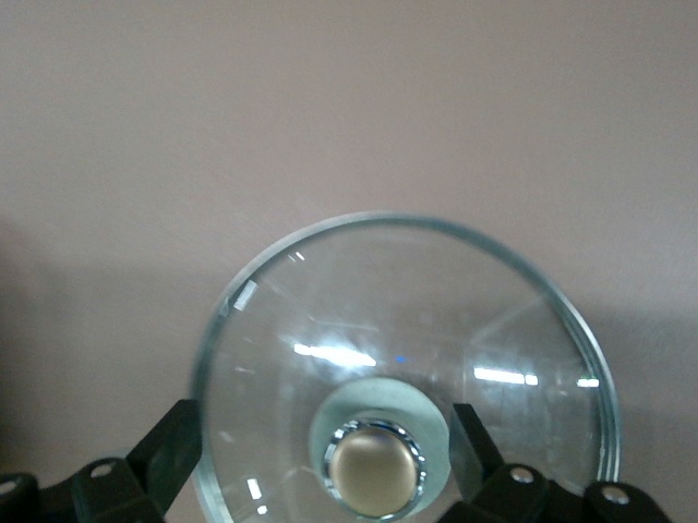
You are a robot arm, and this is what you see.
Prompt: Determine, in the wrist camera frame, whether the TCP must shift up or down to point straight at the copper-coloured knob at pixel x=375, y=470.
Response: down

